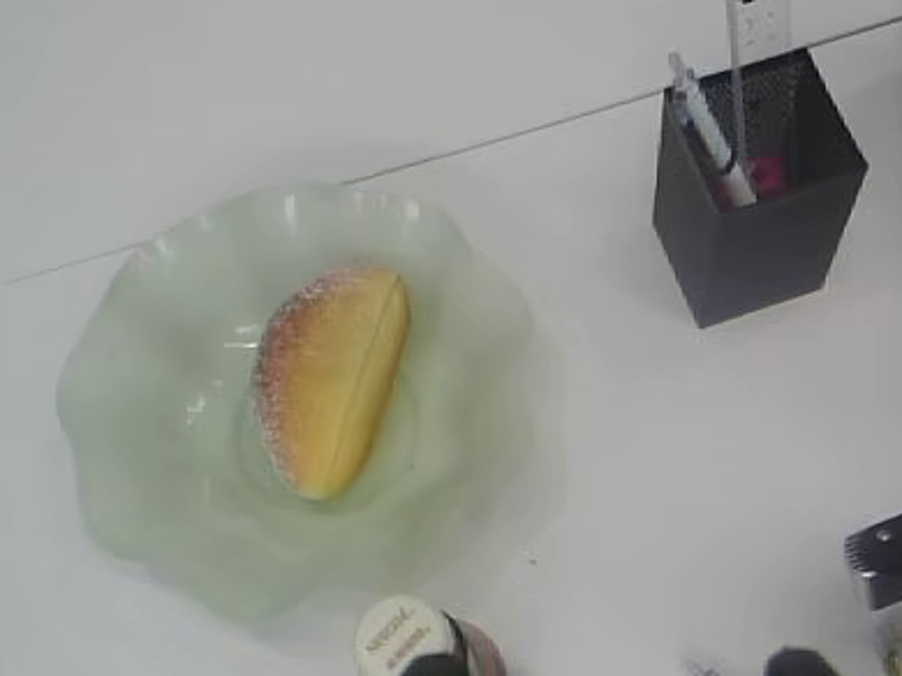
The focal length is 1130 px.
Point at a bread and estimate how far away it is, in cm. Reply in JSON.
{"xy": [334, 343], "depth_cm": 52.4}
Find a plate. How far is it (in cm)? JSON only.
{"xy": [186, 496], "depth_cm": 53.9}
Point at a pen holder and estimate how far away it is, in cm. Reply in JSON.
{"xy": [741, 258], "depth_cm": 53.7}
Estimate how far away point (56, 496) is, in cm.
56.3
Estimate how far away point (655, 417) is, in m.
0.578
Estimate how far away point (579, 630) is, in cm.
53.6
